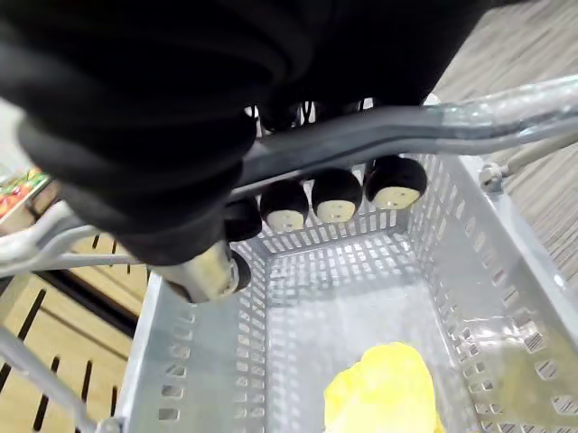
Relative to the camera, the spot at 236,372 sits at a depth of 11.1 inches.
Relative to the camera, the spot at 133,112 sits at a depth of 1.7 inches.
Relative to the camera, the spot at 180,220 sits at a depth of 2.4 inches.
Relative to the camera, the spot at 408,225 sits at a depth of 14.4 inches.
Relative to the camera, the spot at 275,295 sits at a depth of 15.6 inches.
